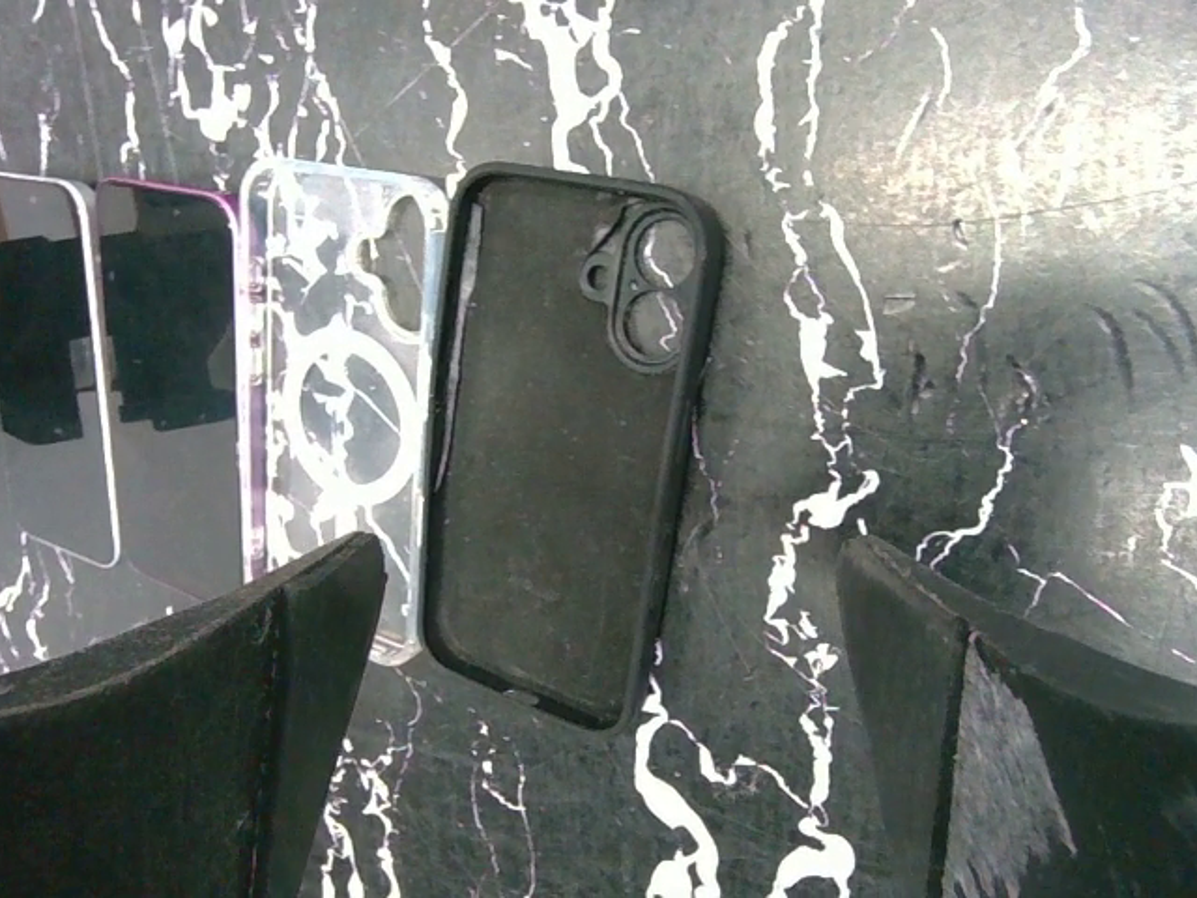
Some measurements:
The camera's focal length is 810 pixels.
Operator: For the black case at pixel 562,412 and the phone at pixel 32,210, whose distance to the camera is larger?
Robot: phone
Operator: how long is the black case at pixel 562,412 actually, not in the image
Measure in mm. Leave out the unit.
Robot: 154
